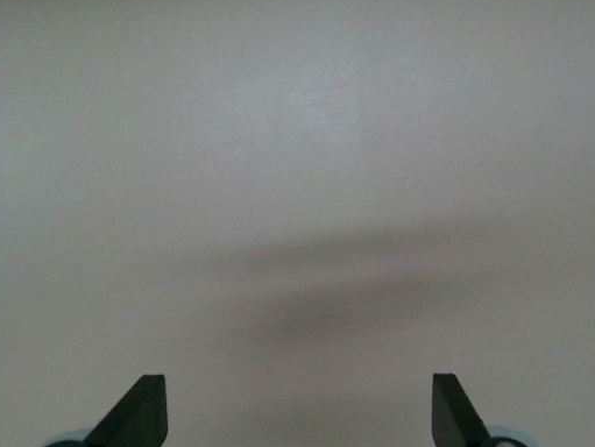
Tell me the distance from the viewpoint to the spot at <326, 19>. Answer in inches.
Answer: About 20.4in from the camera.
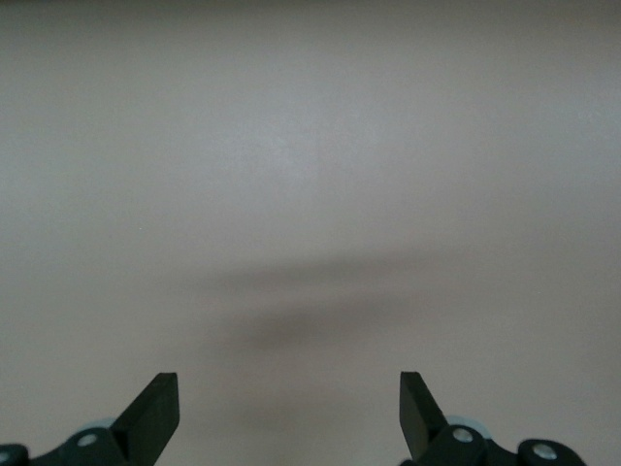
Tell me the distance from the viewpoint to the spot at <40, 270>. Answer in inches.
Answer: About 22.0in from the camera.
